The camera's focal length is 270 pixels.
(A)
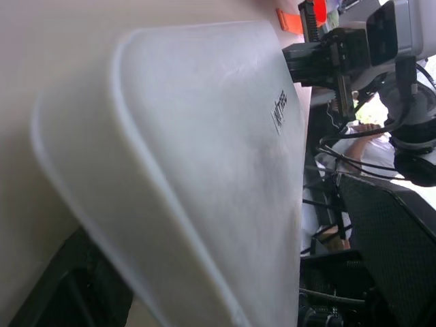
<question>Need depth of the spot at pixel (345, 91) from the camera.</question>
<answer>Around 23.9cm.</answer>
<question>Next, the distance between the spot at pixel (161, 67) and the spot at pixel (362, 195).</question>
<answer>Around 6.8cm.</answer>
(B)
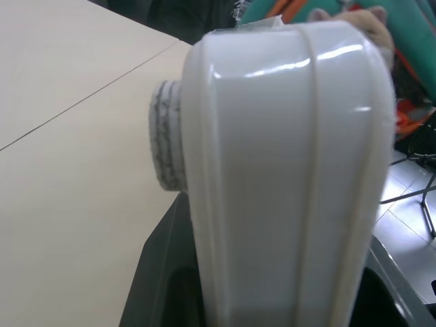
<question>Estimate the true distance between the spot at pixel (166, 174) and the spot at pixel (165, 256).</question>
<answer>Around 1.9cm.</answer>
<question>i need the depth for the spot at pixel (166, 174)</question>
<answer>Around 6.1cm.</answer>
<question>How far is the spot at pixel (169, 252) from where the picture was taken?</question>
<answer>Around 6.3cm.</answer>
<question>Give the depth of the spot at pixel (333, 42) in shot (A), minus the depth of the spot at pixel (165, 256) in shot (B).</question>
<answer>17.4cm.</answer>
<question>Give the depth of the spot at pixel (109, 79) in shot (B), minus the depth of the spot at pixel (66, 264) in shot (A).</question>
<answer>36.6cm.</answer>
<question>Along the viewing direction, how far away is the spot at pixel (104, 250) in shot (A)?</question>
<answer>Around 6.4cm.</answer>
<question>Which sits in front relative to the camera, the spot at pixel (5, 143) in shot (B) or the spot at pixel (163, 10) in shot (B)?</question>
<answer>The spot at pixel (5, 143) in shot (B).</answer>
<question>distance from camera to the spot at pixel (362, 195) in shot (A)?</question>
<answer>Around 8.1cm.</answer>
